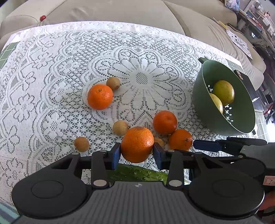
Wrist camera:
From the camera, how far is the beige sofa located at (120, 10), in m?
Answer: 0.441 m from the camera.
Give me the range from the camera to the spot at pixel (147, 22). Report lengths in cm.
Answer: It's roughly 44.1 cm from the lens.
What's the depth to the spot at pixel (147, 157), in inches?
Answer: The camera is 5.4 in from the spot at pixel (147, 157).
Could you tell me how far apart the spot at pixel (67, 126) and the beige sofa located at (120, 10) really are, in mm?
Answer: Best guess: 556 mm.
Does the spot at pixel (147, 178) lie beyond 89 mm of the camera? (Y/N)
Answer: Y
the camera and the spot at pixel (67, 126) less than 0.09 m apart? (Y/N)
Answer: N
